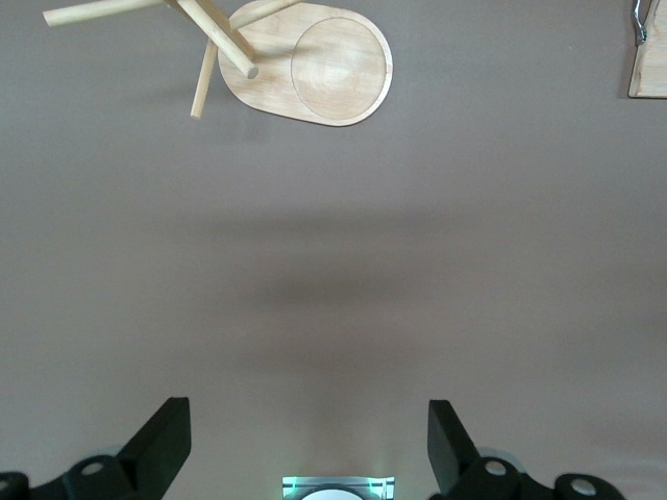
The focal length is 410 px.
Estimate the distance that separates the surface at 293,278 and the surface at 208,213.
Around 15.0 cm, point to point.

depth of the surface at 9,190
Depth: 54.8 cm.

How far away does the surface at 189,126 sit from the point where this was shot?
Somewhere near 52.6 cm.

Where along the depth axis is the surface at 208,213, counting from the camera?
Around 55.9 cm.

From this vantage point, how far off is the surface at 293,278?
58.8 cm from the camera.

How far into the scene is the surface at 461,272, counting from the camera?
58.6 cm or so.

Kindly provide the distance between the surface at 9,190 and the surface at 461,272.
I'd say 63.9 cm.

